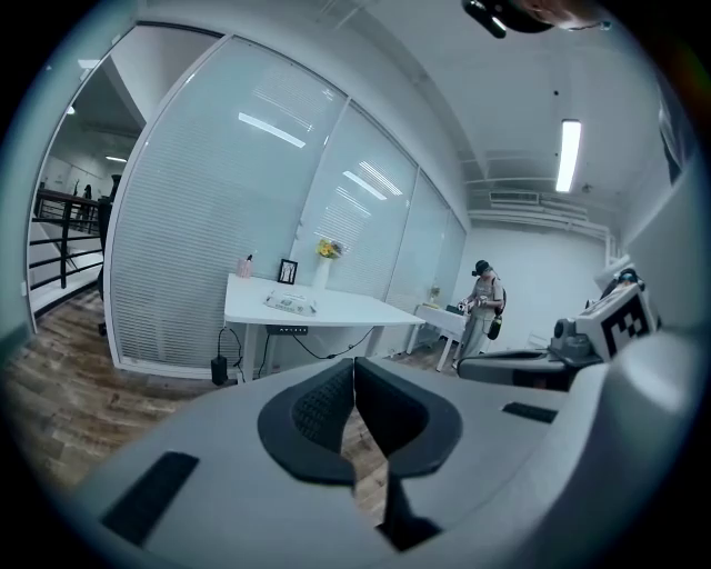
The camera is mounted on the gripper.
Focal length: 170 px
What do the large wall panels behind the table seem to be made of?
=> Glass, with blinds
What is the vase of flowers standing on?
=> The vase of flowers is standing on the white table.
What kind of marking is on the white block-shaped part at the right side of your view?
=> A black-and-white square marker pattern
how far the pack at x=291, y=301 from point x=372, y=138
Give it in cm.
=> They're about 157.3 cm apart.
